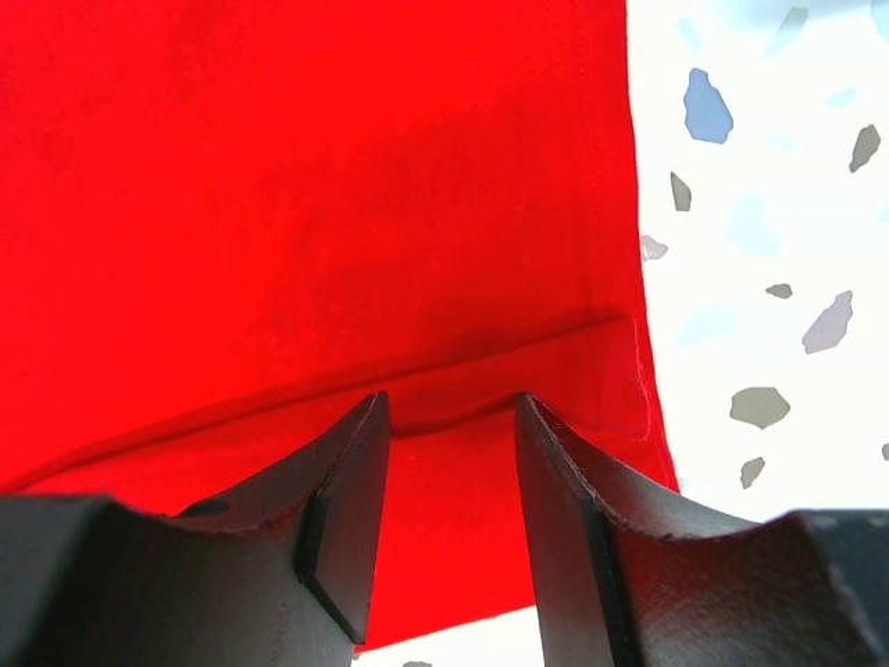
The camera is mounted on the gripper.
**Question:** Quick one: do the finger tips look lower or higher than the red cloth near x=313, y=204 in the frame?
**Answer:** lower

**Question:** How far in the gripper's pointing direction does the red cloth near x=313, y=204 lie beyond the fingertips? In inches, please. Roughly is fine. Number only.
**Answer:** 2

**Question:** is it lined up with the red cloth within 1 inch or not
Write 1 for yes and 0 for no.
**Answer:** 0

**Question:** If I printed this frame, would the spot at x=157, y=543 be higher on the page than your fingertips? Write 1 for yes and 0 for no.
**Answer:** 0

